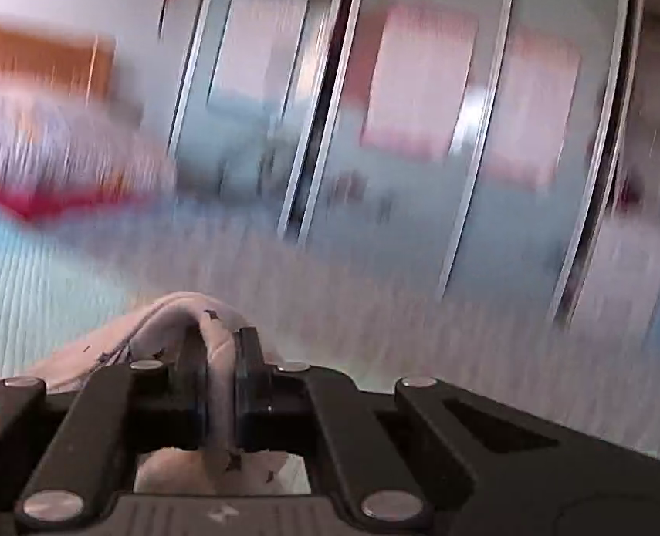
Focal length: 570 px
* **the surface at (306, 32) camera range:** 2.519 m
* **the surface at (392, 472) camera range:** 0.067 m
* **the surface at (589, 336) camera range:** 1.552 m
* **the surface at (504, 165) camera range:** 2.390 m
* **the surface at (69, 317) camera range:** 0.911 m
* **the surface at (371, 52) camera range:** 2.455 m
